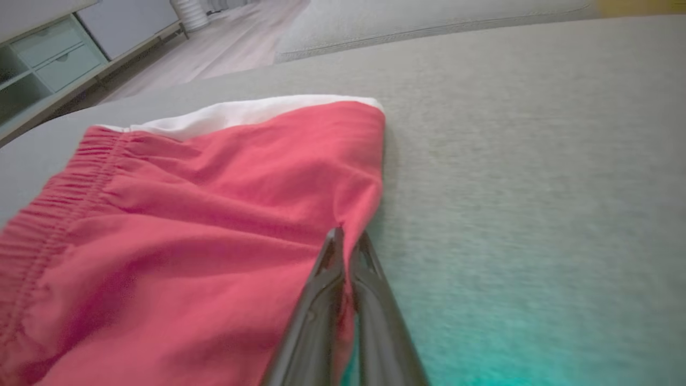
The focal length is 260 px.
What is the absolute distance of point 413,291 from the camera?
0.301 feet

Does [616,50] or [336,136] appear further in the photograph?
[616,50]

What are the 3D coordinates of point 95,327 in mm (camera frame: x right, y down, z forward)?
(-95, 44, 98)

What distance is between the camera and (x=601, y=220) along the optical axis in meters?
0.09

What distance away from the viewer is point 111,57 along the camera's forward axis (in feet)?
5.78

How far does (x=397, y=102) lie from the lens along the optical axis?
167 millimetres

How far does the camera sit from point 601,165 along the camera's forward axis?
10.8 cm

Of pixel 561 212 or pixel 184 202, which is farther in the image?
pixel 184 202

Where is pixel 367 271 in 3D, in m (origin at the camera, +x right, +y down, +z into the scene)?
(0.007, 0.016, 0.076)

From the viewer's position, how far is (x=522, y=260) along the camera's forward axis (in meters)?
0.09

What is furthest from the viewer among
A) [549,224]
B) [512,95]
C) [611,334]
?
[512,95]

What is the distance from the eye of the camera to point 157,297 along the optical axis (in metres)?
0.10

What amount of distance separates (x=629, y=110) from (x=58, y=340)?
273 mm

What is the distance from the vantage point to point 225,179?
0.13m

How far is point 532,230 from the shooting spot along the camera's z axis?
0.10 meters

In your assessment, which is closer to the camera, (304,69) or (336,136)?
(336,136)

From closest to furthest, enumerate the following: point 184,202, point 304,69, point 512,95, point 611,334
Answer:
point 611,334 < point 184,202 < point 512,95 < point 304,69

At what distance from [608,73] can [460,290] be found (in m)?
0.17

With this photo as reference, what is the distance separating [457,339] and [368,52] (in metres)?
0.25

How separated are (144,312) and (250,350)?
47 mm

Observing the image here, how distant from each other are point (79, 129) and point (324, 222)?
351 mm

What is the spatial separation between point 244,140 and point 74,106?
8.340 feet

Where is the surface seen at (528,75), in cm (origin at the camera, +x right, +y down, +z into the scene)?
(11.6, -8.7, 16.1)
